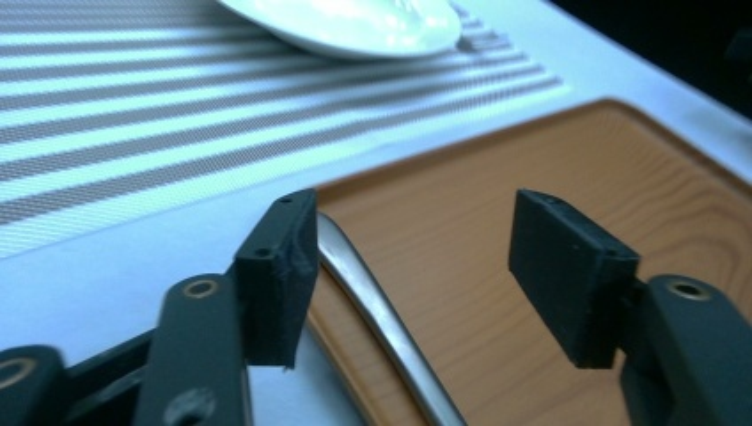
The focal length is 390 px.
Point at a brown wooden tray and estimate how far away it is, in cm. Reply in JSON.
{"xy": [421, 212], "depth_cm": 20.1}
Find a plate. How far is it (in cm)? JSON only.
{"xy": [341, 29], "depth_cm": 31.4}
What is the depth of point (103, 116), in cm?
18.8
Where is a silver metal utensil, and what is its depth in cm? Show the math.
Location: (343, 261)
Edges: (372, 331), (397, 314)
Apparent size = √((397 − 372)² + (331 − 314)²) = 30 px
Physical size ≈ 1.2 cm
Distance from the camera = focal length × physical size ÷ apparent size = 390 × 1.2 ÷ 30 = 15.6 cm
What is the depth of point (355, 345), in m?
0.143
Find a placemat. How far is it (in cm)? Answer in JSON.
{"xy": [167, 109], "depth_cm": 20.4}
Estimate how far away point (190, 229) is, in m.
0.161
